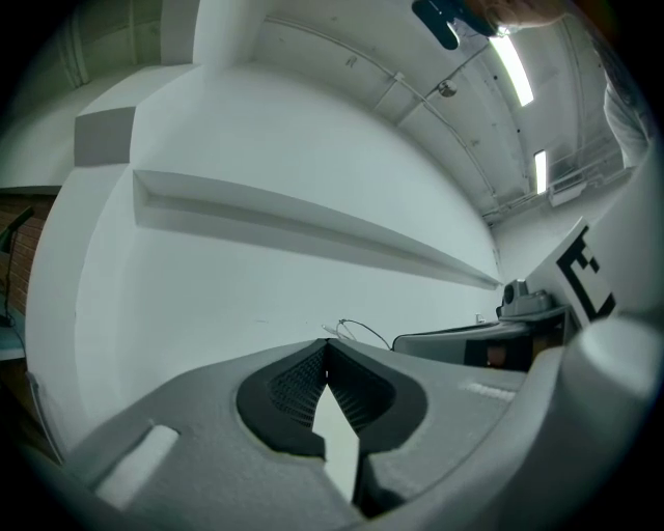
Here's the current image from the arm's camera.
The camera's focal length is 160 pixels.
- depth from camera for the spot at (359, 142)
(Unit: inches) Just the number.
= 34.2
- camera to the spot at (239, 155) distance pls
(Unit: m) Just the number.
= 0.463
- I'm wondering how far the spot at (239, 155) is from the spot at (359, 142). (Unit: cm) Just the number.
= 77.2
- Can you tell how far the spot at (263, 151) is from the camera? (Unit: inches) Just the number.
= 20.3
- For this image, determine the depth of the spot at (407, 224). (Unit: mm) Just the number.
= 823
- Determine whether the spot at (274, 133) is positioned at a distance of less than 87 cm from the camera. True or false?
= True
